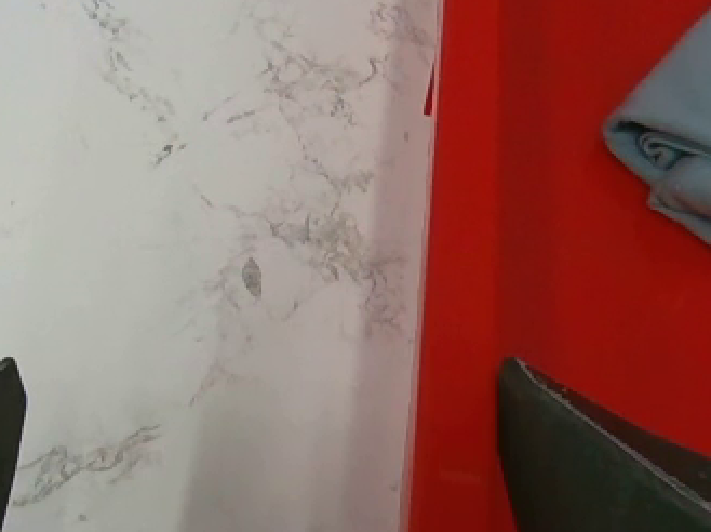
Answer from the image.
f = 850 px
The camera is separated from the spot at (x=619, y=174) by 28.3 cm.
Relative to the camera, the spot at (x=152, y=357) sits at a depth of 23.0 cm.
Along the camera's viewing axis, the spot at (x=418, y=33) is 31.2 cm out.
